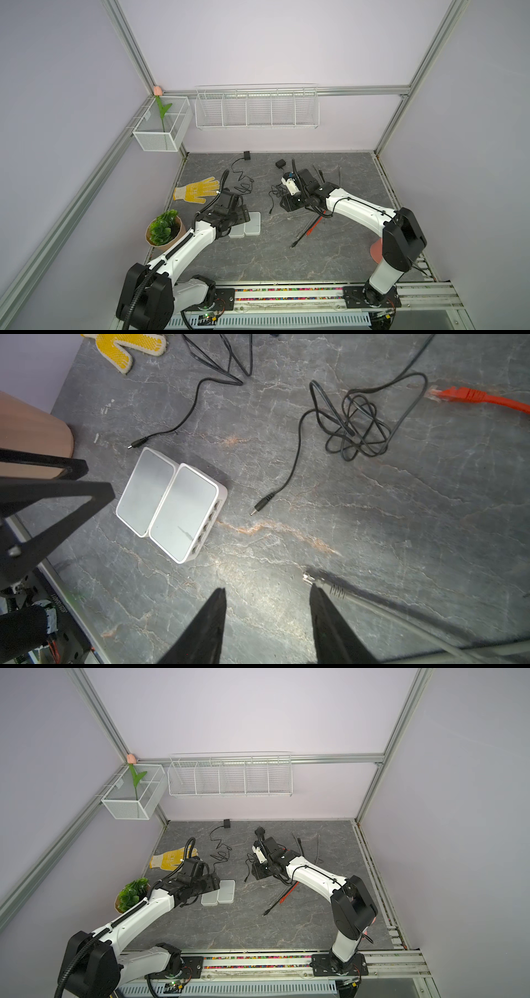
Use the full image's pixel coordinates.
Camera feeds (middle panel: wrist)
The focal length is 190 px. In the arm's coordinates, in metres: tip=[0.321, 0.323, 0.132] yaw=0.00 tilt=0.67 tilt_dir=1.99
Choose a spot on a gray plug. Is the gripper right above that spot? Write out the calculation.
Gray plug: pixel (307, 578)
Where the gripper would land: (298, 554)
Error right in the image ≈ 0.010 m
Error up in the image ≈ -0.021 m
Image right, in the arm's axes = (cos(yaw), sin(yaw)) = (cos(0.00), sin(0.00)) = (1.000, 0.000)
Image up, in the arm's axes = (-sin(yaw), cos(yaw)) = (0.000, 1.000)
Move = error right * image right + error up * image up = 0.010 * (1.000, 0.000) + (-0.021) * (0.000, 1.000) = (0.010, -0.021) m
New position = tip + move = (0.321, 0.323) + (0.010, -0.021) = (0.331, 0.302) m
Distance to move = sqrt(0.010^2 + (-0.021)^2) = 0.023 m
Lined up (within 0.02 m)? 0.023 >= 0.02, so no
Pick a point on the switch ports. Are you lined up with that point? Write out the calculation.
Switch ports: pixel (208, 520)
Where the gripper would land: (298, 554)
Error right in the image ≈ -0.112 m
Error up in the image ≈ 0.037 m
Image right, in the arm's axes = (cos(yaw), sin(yaw)) = (cos(0.00), sin(0.00)) = (1.000, 0.000)
Image up, in the arm's axes = (-sin(yaw), cos(yaw)) = (0.000, 1.000)
Move = error right * image right + error up * image up = -0.112 * (1.000, 0.000) + 0.037 * (0.000, 1.000) = (-0.112, 0.037) m
New position = tip + move = (0.321, 0.323) + (-0.112, 0.037) = (0.209, 0.360) m
Distance to move = sqrt((-0.112)^2 + 0.037^2) = 0.118 m
Lined up (within 0.02 m)? 0.118 >= 0.02, so no
